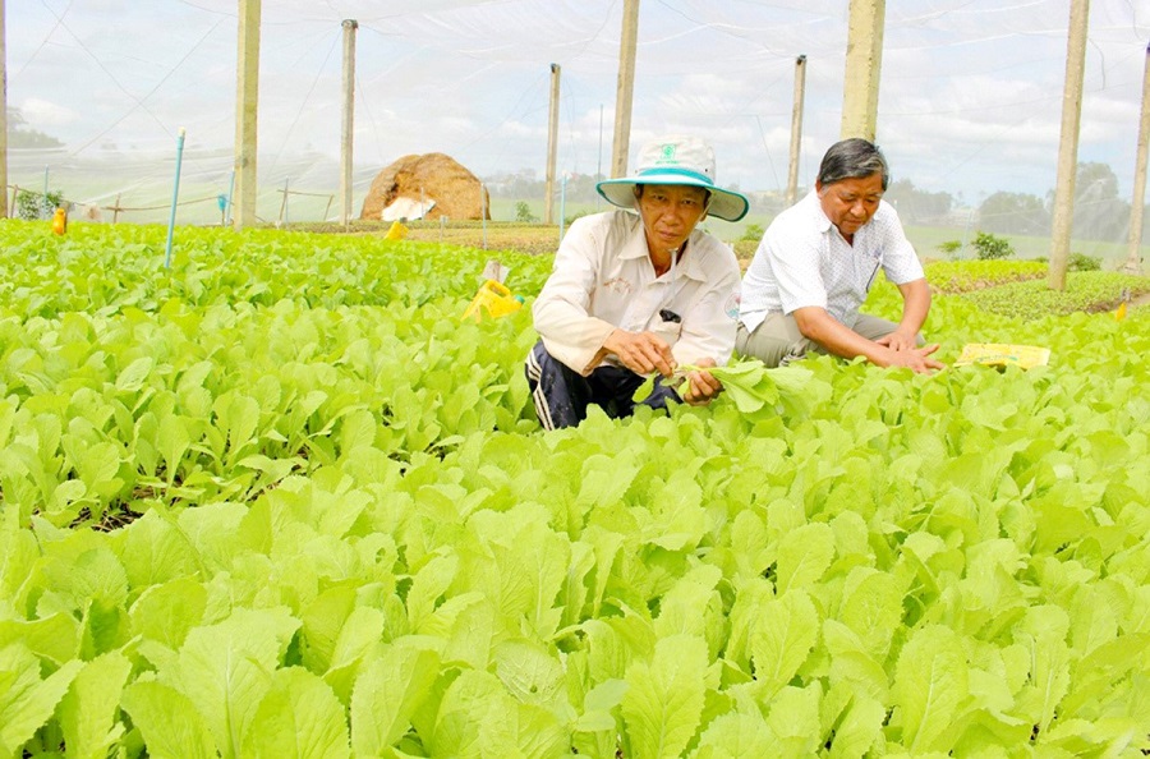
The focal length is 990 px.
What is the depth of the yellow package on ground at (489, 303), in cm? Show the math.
Edge pixels: (469, 304), (522, 304)
Actual size ≈ 30.4 cm
Apparent size = 522 - 469 = 53 px
Distance = focal length · actual size / apparent size = 990 · 30.4 / 53 = 567.8 cm
